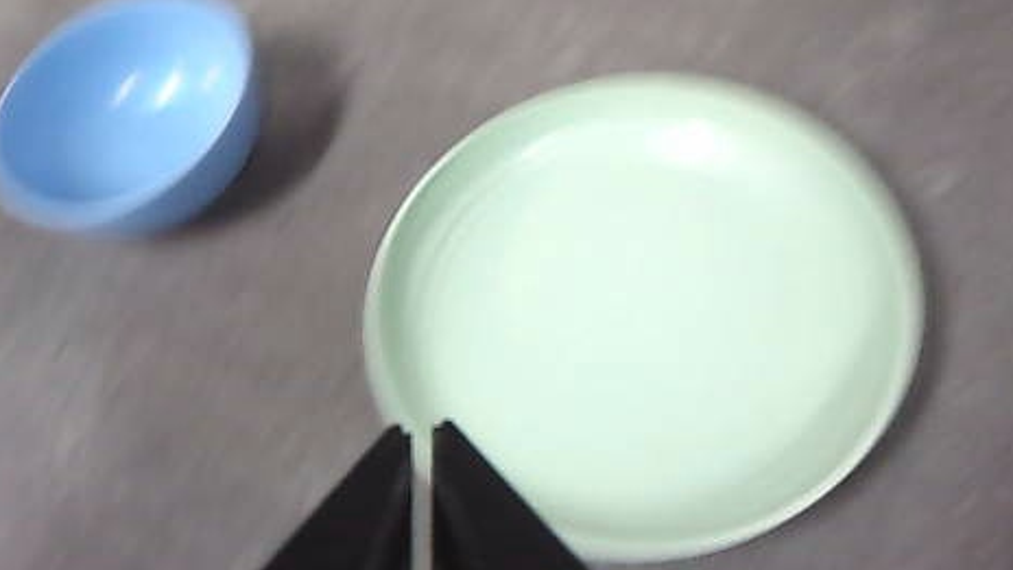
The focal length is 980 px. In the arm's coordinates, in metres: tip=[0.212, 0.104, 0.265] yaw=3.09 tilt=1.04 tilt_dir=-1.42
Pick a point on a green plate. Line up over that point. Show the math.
Green plate: at (649, 282)
Going straight down, the gripper lands: below the picture
Offset right in the picture: about 0.020 m
Offset up in the picture: about 0.164 m
Picture right, in the arm's axes = (cos(yaw), sin(yaw)) = (cos(3.09), sin(3.09)) = (-0.999, 0.052)
Picture up, in the arm's axes = (-sin(yaw), cos(yaw)) = (-0.052, -0.999)
Move = offset right * picture right + offset up * picture up = 0.020 * (-0.999, 0.052) + 0.164 * (-0.052, -0.999) = (-0.029, -0.163) m
Target = tip + move = (0.212, 0.104) + (-0.029, -0.163) = (0.183, -0.059) m
Distance to move = sqrt((-0.029)^2 + (-0.163)^2) = 0.166 m
Lined up before moving (within 0.02 m)? 0.166 >= 0.02, so no
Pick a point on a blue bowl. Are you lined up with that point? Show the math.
Blue bowl: at (125, 123)
Going straight down, the gripper lands: below the picture
Offset right in the picture: about -0.231 m
Offset up in the picture: about 0.298 m
Picture right, in the arm's axes = (cos(yaw), sin(yaw)) = (cos(3.09), sin(3.09)) = (-0.999, 0.052)
Picture up, in the arm's axes = (-sin(yaw), cos(yaw)) = (-0.052, -0.999)
Move = offset right * picture right + offset up * picture up = -0.231 * (-0.999, 0.052) + 0.298 * (-0.052, -0.999) = (0.215, -0.310) m
Target = tip + move = (0.212, 0.104) + (0.215, -0.310) = (0.427, -0.206) m
Distance to move = sqrt(0.215^2 + (-0.310)^2) = 0.377 m
Lined up (within 0.02 m)? 0.377 >= 0.02, so no
